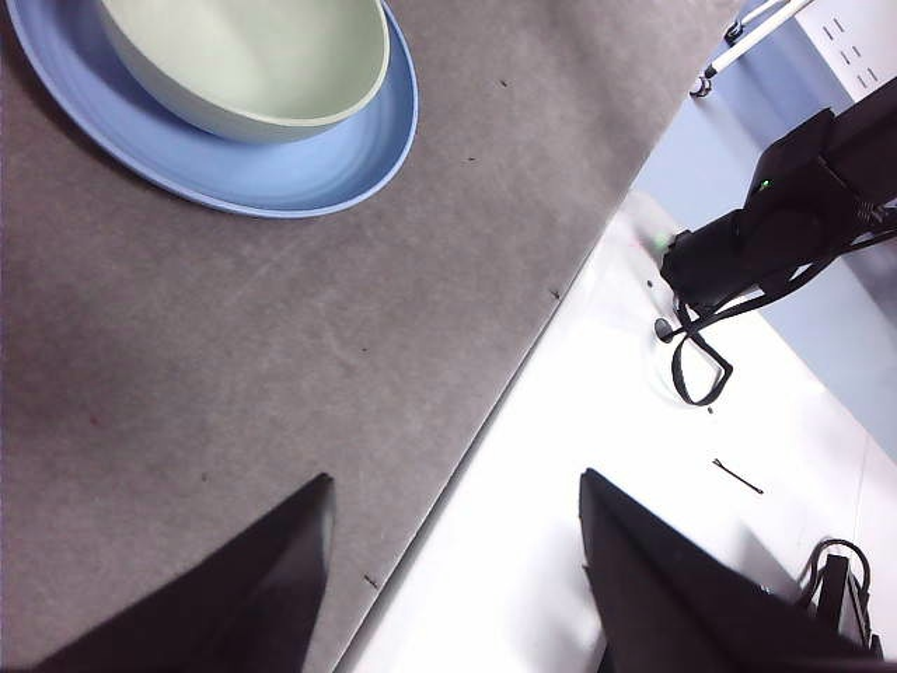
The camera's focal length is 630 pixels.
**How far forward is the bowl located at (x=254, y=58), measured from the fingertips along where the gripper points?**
0.275 m.

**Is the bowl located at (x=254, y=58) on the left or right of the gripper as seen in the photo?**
Left.

